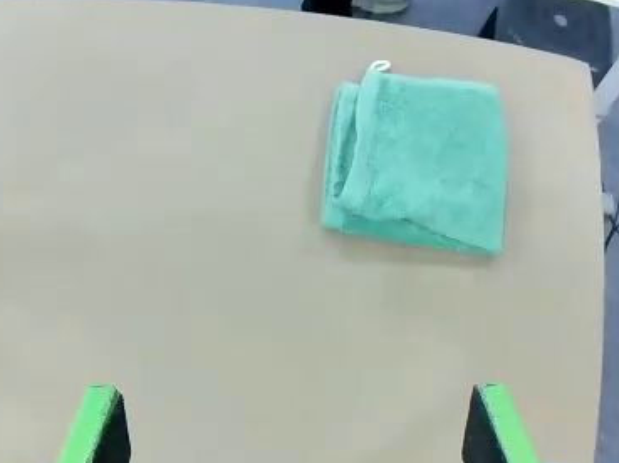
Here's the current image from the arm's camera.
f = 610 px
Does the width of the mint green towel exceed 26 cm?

No

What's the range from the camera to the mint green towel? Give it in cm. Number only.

56.3

